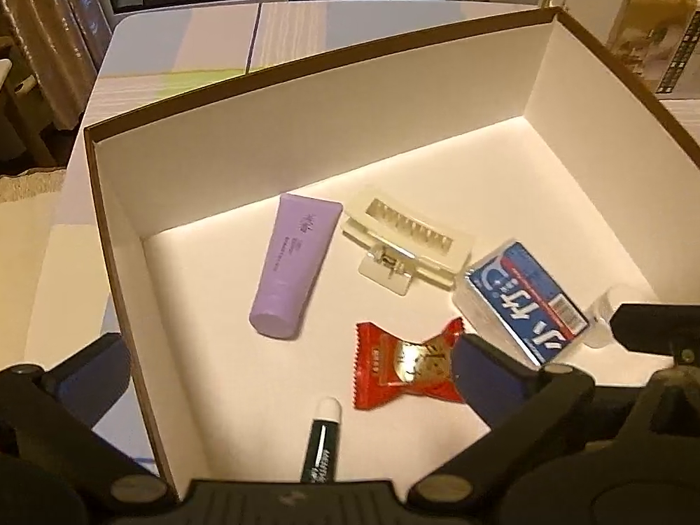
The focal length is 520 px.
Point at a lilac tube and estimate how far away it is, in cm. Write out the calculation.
Location: (305, 222)
Opposite edges: (265, 260), (317, 273)
Size in pixels = √((317 - 265)² + (273 - 260)²) = 54 px
Real size ≈ 3.4 cm
Distance from the camera = focal length × real size / size in pixels = 520 × 3.4 / 54 = 32.7 cm
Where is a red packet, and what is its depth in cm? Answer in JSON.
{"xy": [391, 367], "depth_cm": 28.7}
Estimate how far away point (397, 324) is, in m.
0.33
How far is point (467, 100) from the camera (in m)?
0.38
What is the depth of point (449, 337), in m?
0.29
